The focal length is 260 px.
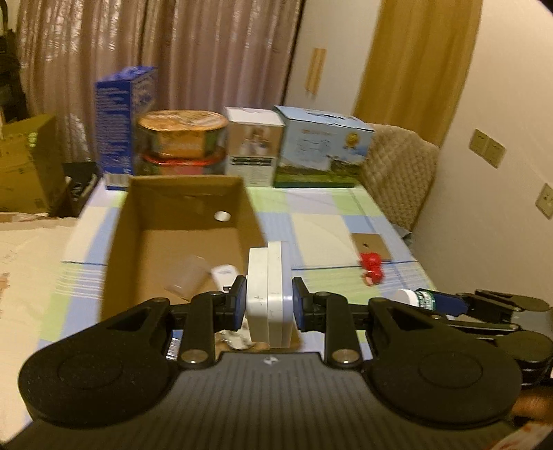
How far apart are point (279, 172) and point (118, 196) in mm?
424

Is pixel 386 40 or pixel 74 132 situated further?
pixel 74 132

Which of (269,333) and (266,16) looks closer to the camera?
(269,333)

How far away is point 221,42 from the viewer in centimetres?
119.8

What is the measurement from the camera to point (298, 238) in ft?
1.86

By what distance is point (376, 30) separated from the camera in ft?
1.98

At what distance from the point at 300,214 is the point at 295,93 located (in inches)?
37.10

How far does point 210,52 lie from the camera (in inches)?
48.10

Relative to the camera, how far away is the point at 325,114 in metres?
0.69

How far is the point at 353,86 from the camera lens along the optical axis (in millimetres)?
771

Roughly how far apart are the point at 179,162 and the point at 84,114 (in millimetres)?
1297

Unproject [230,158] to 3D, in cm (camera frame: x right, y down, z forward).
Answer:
(-10.0, -15.0, 62.3)

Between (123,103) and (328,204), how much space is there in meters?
0.57

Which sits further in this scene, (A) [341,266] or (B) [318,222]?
(B) [318,222]

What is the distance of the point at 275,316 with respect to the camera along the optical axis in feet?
0.40

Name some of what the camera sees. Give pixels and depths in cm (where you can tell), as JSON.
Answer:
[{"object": "blue carton", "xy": [121, 128], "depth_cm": 47.8}, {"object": "open cardboard box", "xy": [180, 208], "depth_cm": 48.2}, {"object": "blue-green box", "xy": [323, 149], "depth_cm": 66.9}, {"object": "clear plastic cup", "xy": [188, 275]}, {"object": "flat white square case", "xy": [268, 294], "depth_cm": 12.4}, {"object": "small white cap", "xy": [222, 215], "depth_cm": 52.4}]

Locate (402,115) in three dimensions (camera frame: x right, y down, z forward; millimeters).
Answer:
(485, -384, 812)

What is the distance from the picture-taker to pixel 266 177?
68.6 centimetres
